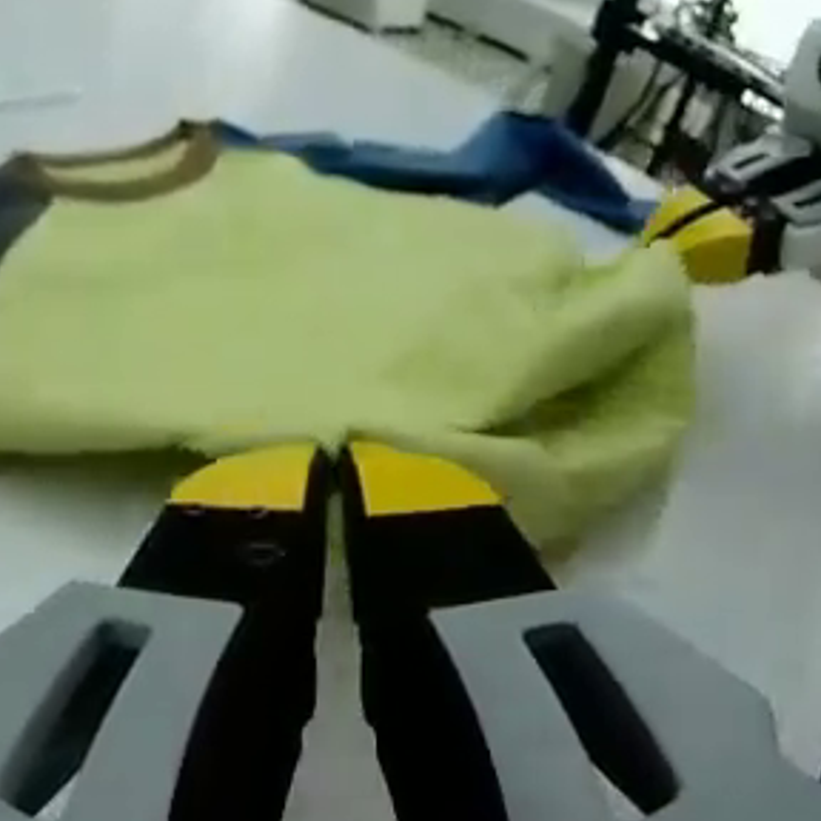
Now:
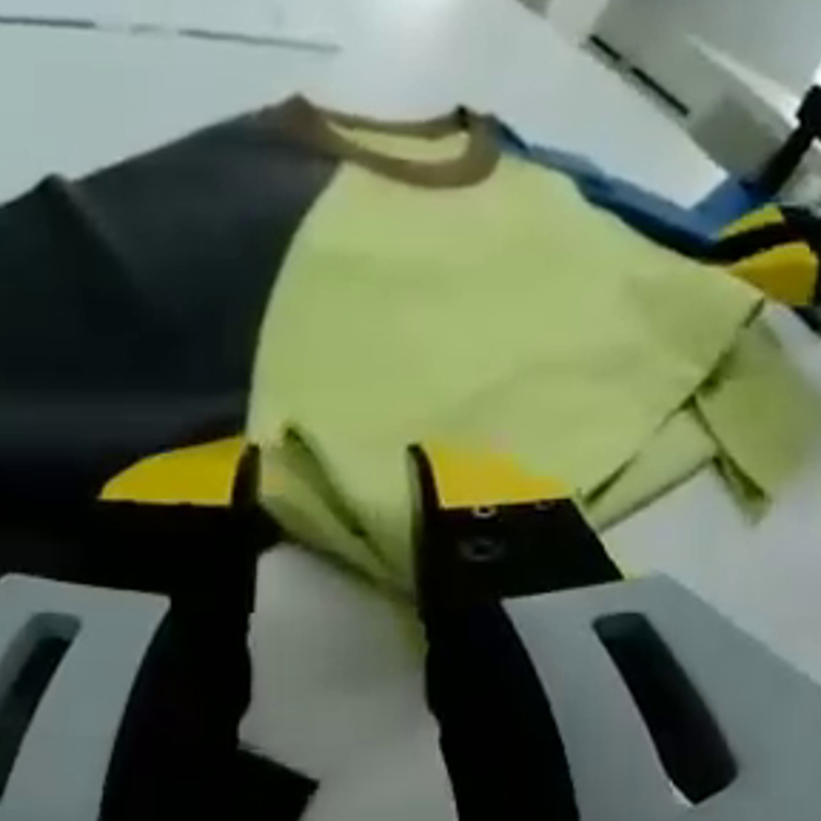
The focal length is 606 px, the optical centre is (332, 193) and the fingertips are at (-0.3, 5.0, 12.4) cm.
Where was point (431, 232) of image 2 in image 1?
[141, 238]
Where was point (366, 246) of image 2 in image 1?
[73, 263]
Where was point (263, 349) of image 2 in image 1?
out of view
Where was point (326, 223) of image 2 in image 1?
[30, 253]
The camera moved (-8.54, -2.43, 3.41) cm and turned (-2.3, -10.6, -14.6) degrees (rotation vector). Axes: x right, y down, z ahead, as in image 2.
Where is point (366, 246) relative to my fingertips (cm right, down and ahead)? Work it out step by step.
In image 1: (73, 263)
Lens distortion: too large to triangulate
Depth: about 23.4 cm
Right of the camera = (x - centre x) * depth / focal length = (366 - 332) * 23.4 / 606 = 1.3 cm
Down from the camera = (y - centre y) * depth / focal length = (246 - 193) * 23.4 / 606 = 2.0 cm
Offset = (right, down, depth) - fingertips = (1.3, 2.0, 23.4) - (-0.3, 5.0, 12.4) = (1.6, -3.0, 11.0) cm
Would the fingertips close on that exact spot? no
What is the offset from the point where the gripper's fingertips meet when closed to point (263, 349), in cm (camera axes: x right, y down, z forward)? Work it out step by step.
In image 1: out of view, so can't triangulate
Depth: about 17.7 cm
Right of the camera: about -2.1 cm
Down from the camera: about 4.7 cm
Offset = (right, down, depth) - fingertips = (-2.1, 4.7, 17.7) - (-0.3, 5.0, 12.4) = (-1.8, -0.3, 5.3) cm
Would the fingertips close on that exact spot? no
